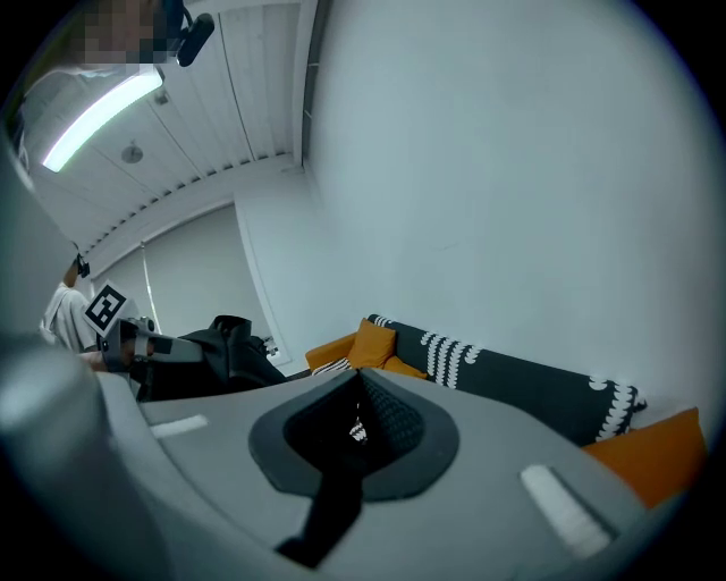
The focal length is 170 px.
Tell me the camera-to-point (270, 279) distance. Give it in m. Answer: 1.806 m.
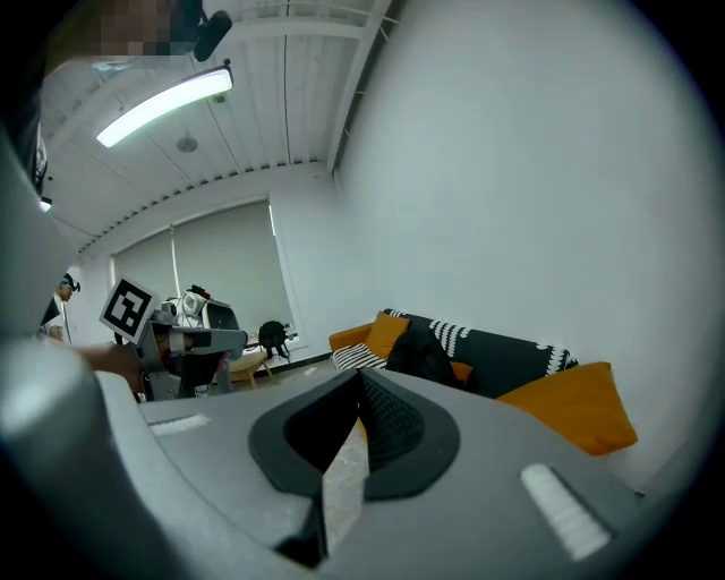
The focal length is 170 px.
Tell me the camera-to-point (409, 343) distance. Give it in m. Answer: 0.723 m.
